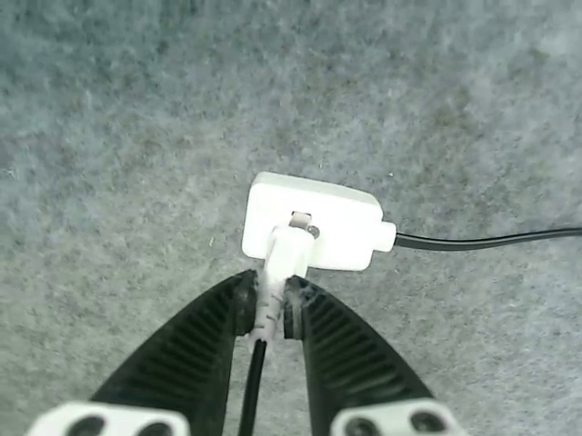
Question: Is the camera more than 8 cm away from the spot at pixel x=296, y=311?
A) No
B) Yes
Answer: B

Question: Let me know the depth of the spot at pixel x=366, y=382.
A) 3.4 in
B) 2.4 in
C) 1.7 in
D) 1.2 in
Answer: A

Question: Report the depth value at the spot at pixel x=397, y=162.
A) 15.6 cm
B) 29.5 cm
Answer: A

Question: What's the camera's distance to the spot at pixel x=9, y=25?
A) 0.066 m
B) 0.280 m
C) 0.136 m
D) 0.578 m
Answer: C

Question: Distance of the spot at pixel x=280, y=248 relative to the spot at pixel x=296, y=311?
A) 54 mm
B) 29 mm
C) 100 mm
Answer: B

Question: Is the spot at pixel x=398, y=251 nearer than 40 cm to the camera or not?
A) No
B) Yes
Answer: B

